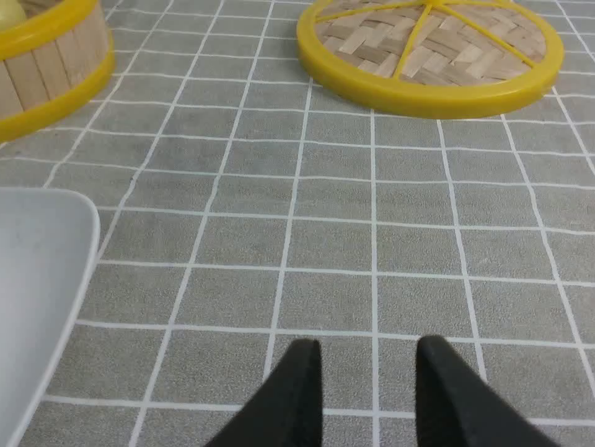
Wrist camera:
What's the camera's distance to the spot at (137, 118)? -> 40.9 cm.
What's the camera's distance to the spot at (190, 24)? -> 53.1 cm.
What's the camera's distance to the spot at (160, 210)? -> 33.3 cm.
